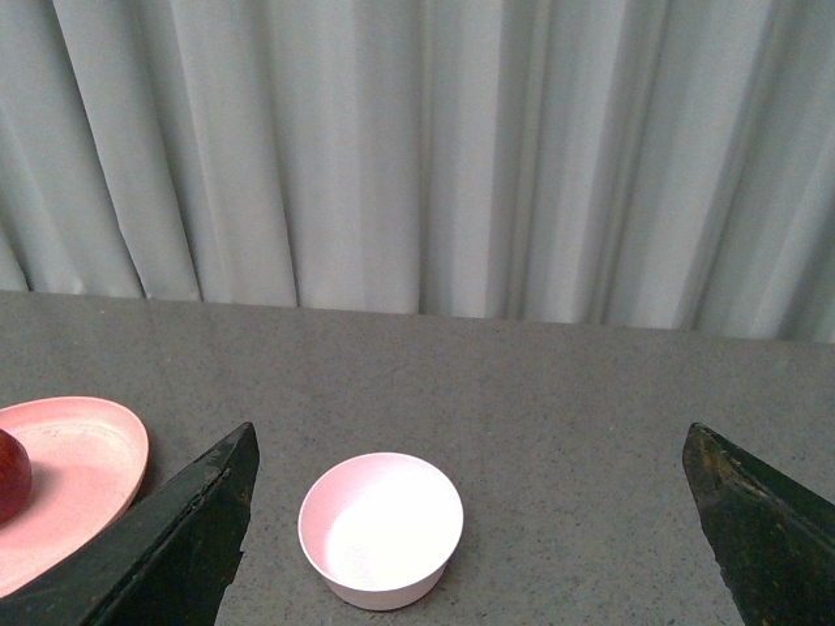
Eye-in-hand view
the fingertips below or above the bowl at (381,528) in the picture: above
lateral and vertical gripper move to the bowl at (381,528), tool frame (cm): 3.9 left and 29.1 down
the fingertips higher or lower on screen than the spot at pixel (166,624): higher
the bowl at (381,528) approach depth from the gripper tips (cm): 20.5
